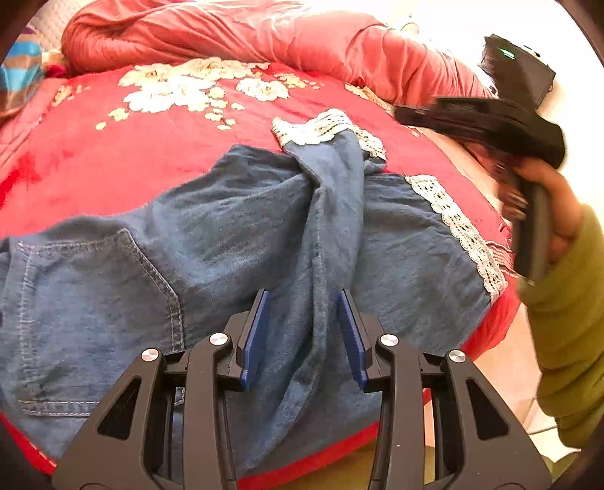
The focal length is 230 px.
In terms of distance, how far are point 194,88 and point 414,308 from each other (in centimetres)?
43.8

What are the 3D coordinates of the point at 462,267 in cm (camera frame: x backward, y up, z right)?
(-20.0, -2.8, 16.9)

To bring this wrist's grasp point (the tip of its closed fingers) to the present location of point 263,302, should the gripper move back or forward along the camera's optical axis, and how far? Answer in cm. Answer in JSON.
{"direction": "back", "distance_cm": 2.9}

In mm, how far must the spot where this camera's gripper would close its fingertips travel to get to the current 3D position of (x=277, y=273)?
21

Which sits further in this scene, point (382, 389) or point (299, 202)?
point (299, 202)

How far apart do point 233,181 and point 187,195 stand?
39 millimetres

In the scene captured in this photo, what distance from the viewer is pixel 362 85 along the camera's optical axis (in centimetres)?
58.0

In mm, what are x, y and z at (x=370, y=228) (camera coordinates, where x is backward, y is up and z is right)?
(-192, 10, 59)

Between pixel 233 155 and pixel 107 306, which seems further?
pixel 233 155

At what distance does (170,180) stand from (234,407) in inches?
7.06

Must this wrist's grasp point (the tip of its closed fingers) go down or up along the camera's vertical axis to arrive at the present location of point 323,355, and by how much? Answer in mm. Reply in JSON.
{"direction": "down", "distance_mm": 23}

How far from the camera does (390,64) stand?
543 mm

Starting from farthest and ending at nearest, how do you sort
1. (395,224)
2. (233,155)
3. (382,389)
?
(395,224) > (233,155) > (382,389)

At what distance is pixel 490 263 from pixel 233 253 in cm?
29.8

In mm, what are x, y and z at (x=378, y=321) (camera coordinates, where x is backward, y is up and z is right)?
(-87, -33, 31)

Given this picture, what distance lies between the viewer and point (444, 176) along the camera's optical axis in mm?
345

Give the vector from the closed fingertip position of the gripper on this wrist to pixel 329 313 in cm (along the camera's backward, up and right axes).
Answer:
(0.9, -0.5, 1.6)

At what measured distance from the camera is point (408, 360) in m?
0.061

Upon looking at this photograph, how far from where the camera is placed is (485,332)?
0.179 meters

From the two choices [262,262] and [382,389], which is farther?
[262,262]

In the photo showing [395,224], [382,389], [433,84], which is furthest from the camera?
[433,84]

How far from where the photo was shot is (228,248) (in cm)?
12.6

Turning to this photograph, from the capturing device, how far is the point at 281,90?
14.94 inches

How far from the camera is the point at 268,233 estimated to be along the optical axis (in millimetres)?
138

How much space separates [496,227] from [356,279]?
35.0cm

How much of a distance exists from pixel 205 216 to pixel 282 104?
0.301 meters

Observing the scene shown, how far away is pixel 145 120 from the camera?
0.727 ft
